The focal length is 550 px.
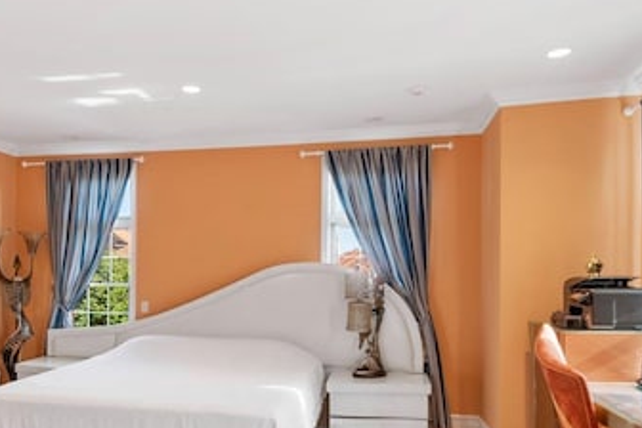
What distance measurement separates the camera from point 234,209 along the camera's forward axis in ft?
16.4

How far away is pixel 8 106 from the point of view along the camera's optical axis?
4.04m

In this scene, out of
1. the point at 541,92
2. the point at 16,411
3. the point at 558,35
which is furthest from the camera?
the point at 541,92

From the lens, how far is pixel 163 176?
5.12 m

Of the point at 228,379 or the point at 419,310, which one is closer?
the point at 228,379

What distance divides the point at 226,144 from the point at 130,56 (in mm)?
1884

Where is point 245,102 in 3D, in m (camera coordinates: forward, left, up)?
(4.12, 0.58, 0.80)

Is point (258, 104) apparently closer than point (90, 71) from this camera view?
No

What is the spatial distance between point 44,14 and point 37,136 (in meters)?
2.63

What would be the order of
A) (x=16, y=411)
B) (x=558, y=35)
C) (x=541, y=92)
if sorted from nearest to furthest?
1. (x=16, y=411)
2. (x=558, y=35)
3. (x=541, y=92)

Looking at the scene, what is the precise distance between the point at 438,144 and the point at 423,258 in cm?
97

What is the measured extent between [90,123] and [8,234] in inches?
60.9

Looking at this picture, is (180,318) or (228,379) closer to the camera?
(228,379)

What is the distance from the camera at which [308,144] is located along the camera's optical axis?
500 centimetres

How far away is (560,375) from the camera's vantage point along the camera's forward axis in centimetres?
262

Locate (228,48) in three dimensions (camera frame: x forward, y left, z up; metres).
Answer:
(3.18, 0.54, 0.91)

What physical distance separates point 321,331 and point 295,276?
0.53m

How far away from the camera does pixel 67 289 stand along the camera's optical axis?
498 cm

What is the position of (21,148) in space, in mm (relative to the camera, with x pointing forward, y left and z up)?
(5261, 3002, 657)

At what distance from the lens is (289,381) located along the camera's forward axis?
10.9ft

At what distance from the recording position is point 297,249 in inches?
193

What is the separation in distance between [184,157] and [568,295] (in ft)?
11.0

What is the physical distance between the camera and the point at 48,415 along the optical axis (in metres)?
2.66
